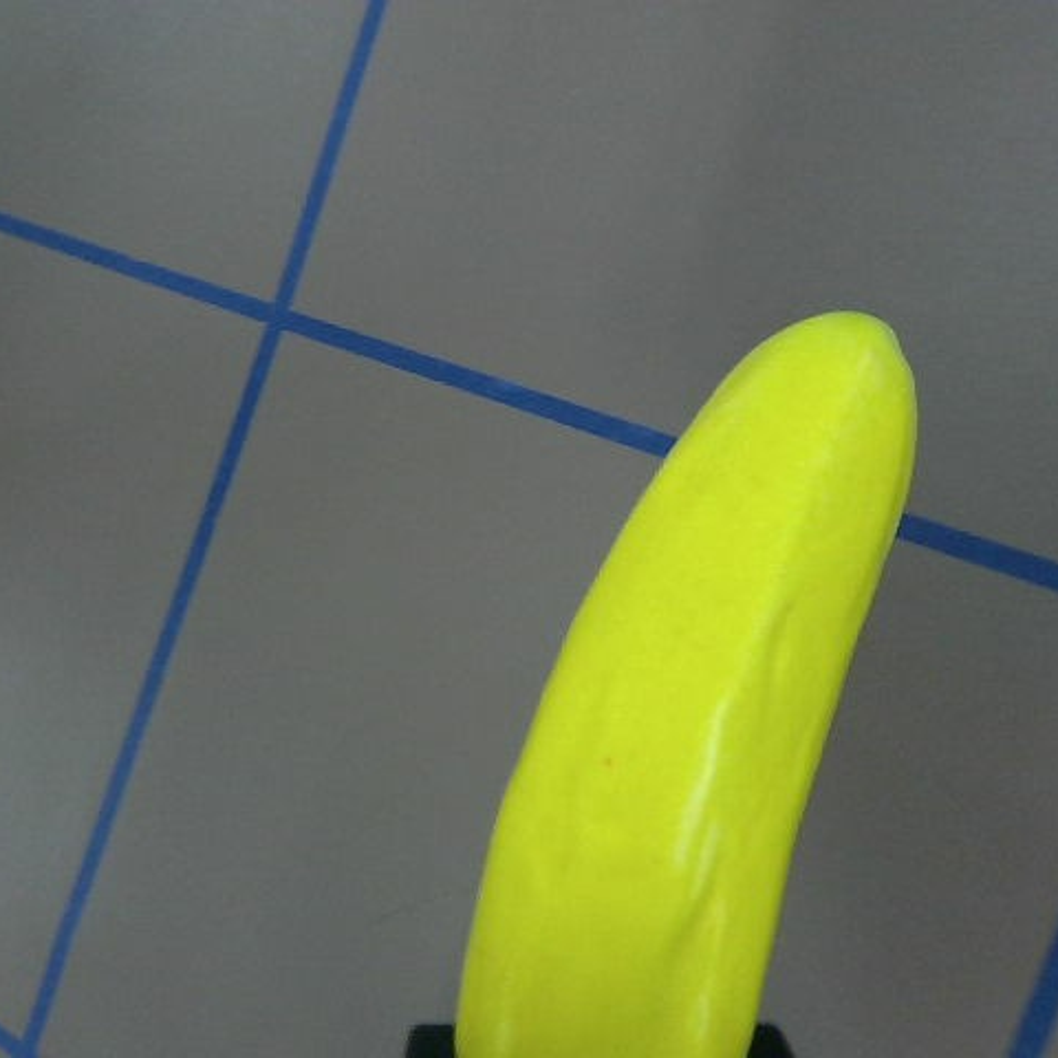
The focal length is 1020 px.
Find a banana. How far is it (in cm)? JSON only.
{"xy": [624, 926], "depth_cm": 12.0}
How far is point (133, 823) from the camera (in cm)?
50.6
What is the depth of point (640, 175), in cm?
43.1
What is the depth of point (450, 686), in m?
0.447
